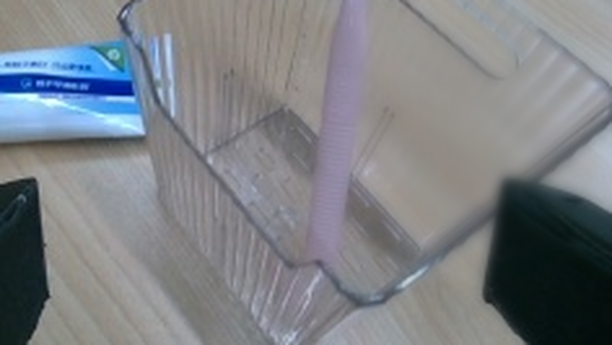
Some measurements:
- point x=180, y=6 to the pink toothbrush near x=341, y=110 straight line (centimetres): 6.4
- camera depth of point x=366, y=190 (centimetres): 26.3
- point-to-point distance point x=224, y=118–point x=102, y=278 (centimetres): 8.6
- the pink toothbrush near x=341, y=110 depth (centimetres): 19.8
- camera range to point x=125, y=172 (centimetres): 24.9
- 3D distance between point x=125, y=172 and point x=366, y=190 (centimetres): 11.0
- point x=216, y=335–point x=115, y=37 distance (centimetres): 16.3
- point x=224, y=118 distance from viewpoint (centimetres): 24.6
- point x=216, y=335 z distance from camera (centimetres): 22.2
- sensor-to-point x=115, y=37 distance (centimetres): 28.5
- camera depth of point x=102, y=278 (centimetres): 22.4
